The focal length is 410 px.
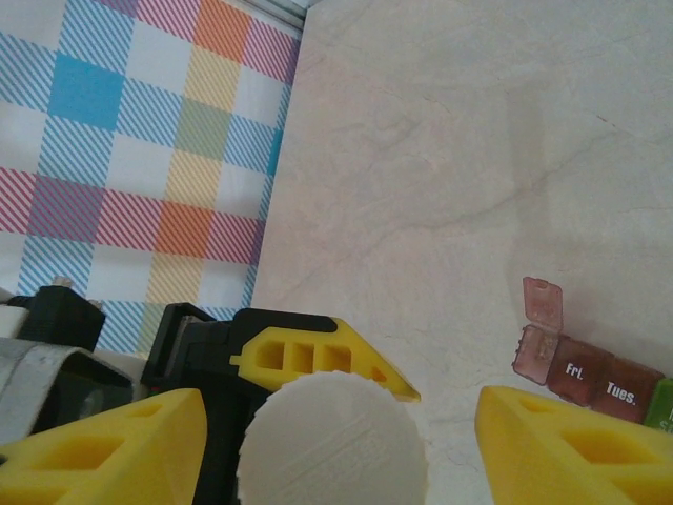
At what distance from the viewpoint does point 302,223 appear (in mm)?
625

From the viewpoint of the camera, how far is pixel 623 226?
0.928ft

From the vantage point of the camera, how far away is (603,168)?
0.298 m

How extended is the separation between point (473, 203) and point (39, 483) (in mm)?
378

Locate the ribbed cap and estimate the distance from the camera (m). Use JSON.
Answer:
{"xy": [334, 442], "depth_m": 0.088}

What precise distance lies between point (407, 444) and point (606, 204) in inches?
11.14

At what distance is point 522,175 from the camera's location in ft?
1.145

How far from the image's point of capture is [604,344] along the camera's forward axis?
0.926 feet

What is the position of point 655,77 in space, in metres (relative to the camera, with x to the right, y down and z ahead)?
(0.221, -0.121, 0.280)

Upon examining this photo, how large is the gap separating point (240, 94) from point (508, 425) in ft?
2.476

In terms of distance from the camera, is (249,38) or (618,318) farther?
(249,38)

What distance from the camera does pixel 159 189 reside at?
2.223 feet

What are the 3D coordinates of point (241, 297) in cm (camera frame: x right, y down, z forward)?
(-17.2, 8.2, 78.8)

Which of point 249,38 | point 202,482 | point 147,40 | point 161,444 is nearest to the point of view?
point 161,444

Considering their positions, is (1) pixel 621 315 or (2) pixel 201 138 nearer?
(1) pixel 621 315

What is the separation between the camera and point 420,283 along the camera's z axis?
424 millimetres

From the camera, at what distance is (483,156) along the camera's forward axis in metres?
0.383

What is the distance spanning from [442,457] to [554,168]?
267mm
